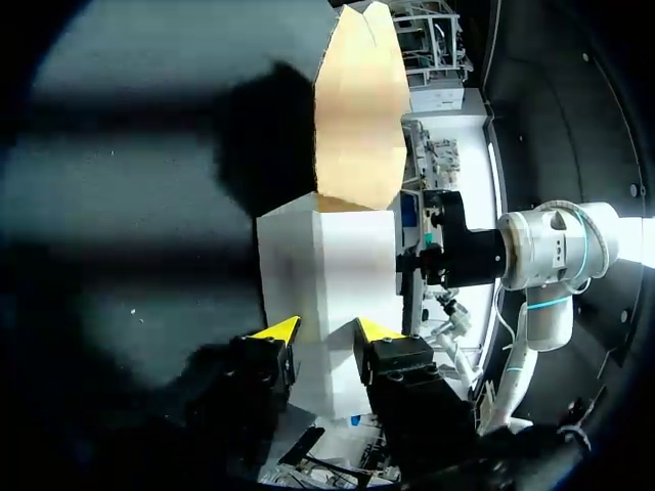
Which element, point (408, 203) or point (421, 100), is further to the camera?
point (408, 203)

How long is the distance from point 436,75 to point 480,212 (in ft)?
9.95

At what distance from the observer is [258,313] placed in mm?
122

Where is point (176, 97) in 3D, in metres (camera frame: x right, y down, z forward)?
(-0.073, -0.068, 0.067)

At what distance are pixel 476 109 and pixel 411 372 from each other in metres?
5.33

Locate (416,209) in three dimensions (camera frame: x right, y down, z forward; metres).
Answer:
(1.776, -0.628, 4.156)

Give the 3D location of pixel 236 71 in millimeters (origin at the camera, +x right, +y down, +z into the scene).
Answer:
(-59, -108, 97)

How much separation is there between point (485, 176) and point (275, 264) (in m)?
5.37

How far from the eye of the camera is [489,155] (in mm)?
3704

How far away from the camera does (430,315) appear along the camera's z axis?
4.02 metres

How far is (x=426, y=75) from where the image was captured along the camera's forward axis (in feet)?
8.34

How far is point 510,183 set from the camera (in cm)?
325.7

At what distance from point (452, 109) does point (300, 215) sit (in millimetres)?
5054

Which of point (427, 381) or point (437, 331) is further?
point (437, 331)

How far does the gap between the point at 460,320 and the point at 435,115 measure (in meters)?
4.20

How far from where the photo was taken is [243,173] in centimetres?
11.3

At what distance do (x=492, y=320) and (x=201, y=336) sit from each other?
5.67 m

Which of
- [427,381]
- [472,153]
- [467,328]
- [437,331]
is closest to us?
[427,381]

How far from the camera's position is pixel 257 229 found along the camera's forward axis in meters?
0.12

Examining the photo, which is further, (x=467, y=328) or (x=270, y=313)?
(x=467, y=328)

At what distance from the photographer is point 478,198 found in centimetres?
394.9

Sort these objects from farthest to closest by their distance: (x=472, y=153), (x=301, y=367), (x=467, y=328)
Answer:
(x=472, y=153) → (x=467, y=328) → (x=301, y=367)

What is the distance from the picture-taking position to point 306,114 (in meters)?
0.17
